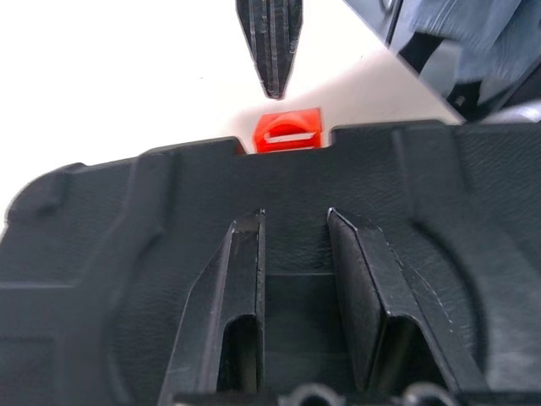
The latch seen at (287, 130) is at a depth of 130 millimeters.
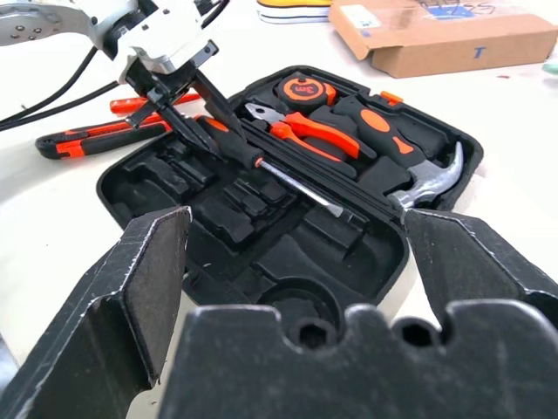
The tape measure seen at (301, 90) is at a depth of 388 millimeters.
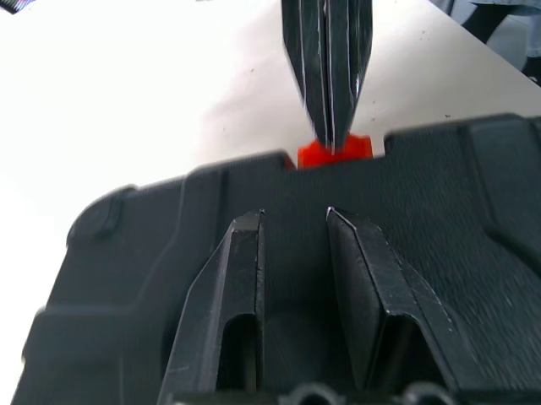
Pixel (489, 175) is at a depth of 97 millimeters.
